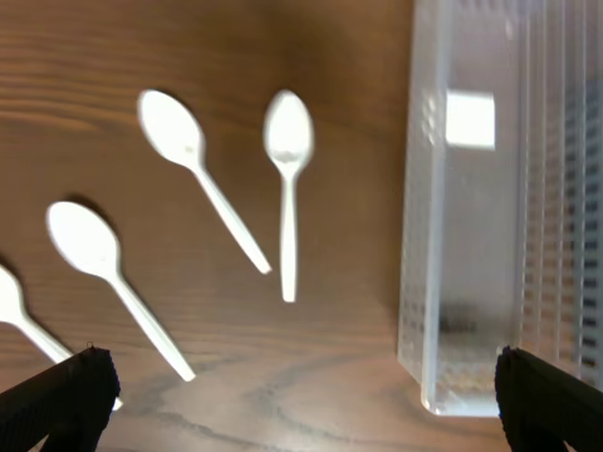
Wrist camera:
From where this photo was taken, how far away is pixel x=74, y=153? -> About 12.8 inches.
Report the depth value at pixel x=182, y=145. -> About 12.8 inches.
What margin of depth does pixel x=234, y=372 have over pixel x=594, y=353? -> About 2.1 inches.
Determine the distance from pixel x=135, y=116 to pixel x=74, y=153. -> About 2.2 inches.
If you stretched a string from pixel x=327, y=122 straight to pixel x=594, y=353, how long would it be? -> About 10.2 inches.
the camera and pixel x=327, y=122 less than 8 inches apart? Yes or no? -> No.
